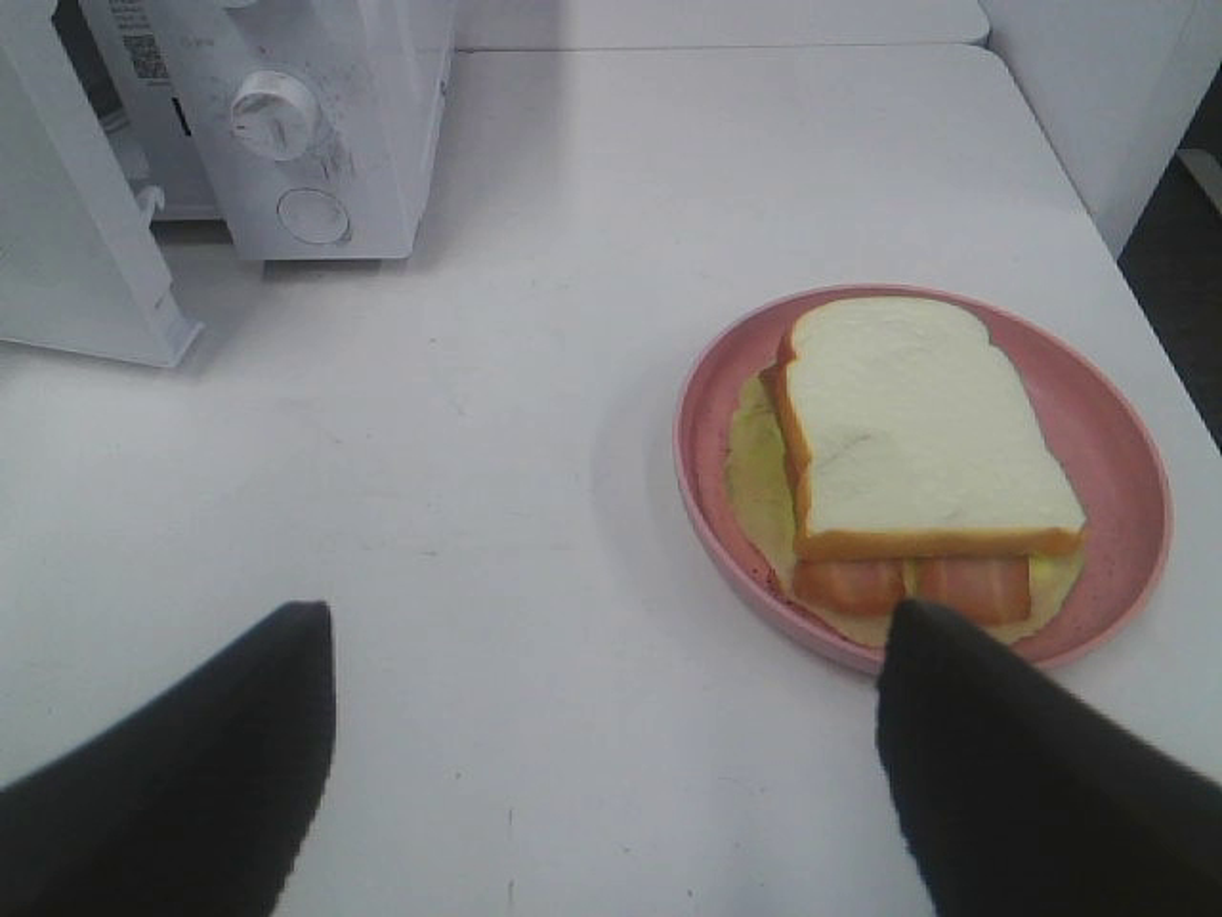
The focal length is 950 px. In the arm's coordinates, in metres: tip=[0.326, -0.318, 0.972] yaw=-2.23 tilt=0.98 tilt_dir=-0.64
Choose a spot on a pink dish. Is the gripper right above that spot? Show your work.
Pink dish: at (711, 503)
Spot straight below the gripper: below the picture
Gap right in the picture ≈ 0.046 m
Gap up in the picture ≈ 0.168 m
Picture right, in the arm's axes = (cos(yaw), sin(yaw)) = (cos(-2.23), sin(-2.23)) = (-0.612, -0.790)
Picture up, in the arm's axes = (-sin(yaw), cos(yaw)) = (0.790, -0.612)
Move = gap right × picture right + gap up × picture up = 0.046 × (-0.612, -0.790) + 0.168 × (0.790, -0.612) = (0.105, -0.139) m
Target = tip + move = (0.326, -0.318) + (0.105, -0.139) = (0.431, -0.457) m
Distance to move = √(0.105² + (-0.139)²) = 0.174 m
Lined up (within 0.02 m)? 0.174 ≥ 0.02, so no
